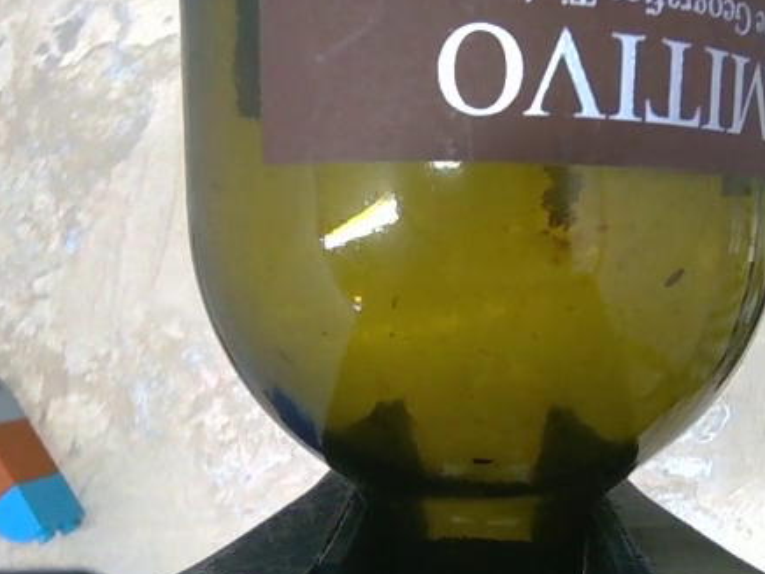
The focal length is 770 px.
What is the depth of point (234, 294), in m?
0.088
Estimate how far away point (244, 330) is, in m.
0.089
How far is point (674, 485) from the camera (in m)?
0.355
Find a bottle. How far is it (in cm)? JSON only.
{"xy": [492, 99], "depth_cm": 7.0}
